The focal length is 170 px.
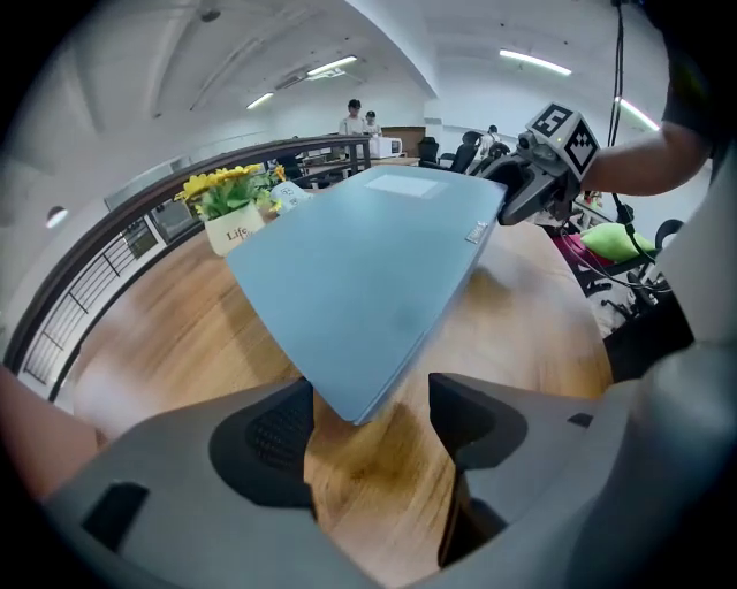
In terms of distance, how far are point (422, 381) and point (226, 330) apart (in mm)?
218

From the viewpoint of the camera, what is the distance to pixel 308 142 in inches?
30.07

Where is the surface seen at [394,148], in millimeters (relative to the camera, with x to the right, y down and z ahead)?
(311, -1862, 1862)

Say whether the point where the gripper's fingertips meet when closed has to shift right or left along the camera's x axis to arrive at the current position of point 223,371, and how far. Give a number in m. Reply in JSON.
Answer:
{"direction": "left", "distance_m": 0.154}

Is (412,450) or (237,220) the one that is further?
(237,220)

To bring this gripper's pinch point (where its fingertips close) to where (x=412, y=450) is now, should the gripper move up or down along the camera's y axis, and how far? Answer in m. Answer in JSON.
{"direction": "down", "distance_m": 0.057}

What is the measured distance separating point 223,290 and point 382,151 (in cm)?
222.6

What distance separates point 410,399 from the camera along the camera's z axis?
0.398ft

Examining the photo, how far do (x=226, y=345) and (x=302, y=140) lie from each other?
1.085m

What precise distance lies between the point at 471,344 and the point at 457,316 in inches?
1.35

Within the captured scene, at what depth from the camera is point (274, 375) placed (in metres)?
0.136

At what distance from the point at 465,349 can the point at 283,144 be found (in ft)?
3.549

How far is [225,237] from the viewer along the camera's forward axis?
0.270 metres

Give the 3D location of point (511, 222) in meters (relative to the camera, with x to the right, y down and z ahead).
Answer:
(0.182, -0.090, 0.178)

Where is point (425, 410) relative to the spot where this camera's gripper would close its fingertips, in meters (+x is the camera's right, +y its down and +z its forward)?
(0.034, 0.037, 0.005)

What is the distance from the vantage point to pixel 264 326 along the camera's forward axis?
175 mm

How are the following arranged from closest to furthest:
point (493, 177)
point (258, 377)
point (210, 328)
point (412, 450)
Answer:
point (412, 450)
point (258, 377)
point (210, 328)
point (493, 177)

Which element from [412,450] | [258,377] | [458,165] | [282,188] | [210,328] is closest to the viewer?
[412,450]

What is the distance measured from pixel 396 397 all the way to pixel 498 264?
25.4cm

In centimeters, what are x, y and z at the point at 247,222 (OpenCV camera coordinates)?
(-24.1, -13.7, 28.5)

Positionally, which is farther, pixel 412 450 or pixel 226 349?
pixel 226 349

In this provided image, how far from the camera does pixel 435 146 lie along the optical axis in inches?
127.20

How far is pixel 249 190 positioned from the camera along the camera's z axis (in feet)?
0.902

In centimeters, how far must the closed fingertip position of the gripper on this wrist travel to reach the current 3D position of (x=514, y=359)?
13.5

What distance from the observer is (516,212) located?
0.167 m

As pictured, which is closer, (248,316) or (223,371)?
(223,371)

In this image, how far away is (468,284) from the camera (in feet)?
0.687
